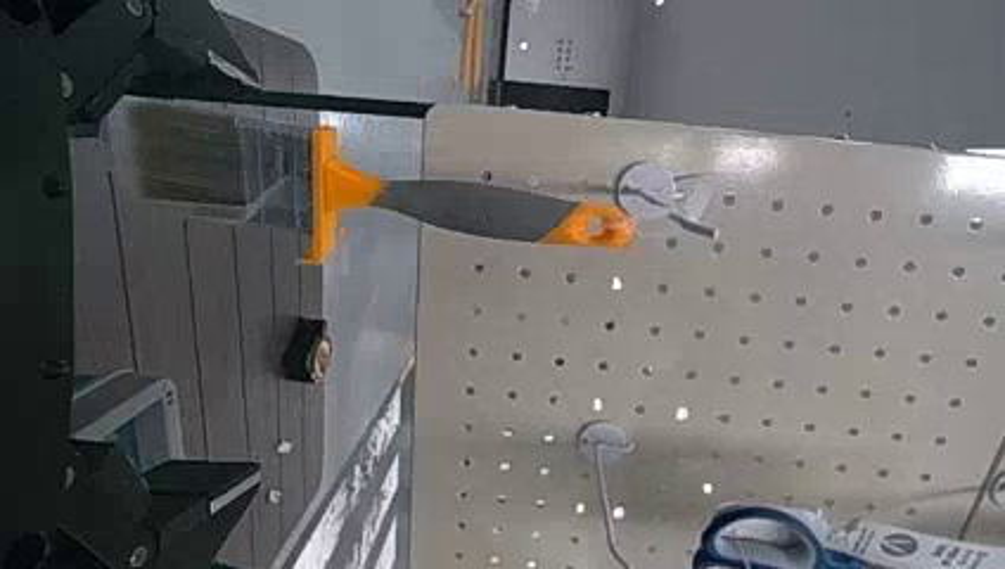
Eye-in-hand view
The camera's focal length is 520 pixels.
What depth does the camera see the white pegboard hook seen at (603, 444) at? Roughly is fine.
~355 millimetres

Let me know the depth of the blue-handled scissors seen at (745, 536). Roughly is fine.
~284 millimetres

